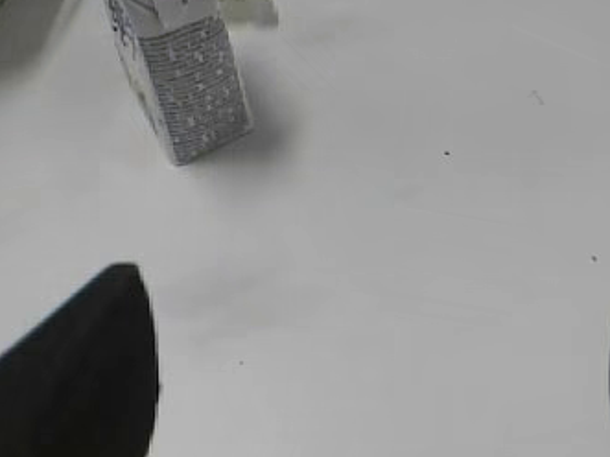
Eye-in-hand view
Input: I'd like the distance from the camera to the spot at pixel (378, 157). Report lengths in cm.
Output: approx. 41 centimeters
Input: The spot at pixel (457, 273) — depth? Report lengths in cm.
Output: approx. 37 centimeters
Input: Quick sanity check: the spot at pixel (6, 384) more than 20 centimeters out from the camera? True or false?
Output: false
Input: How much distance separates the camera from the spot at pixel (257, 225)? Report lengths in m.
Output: approx. 0.39 meters
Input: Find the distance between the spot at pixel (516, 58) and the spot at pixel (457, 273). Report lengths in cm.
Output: approx. 12 centimeters
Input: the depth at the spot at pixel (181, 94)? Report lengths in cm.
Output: approx. 38 centimeters
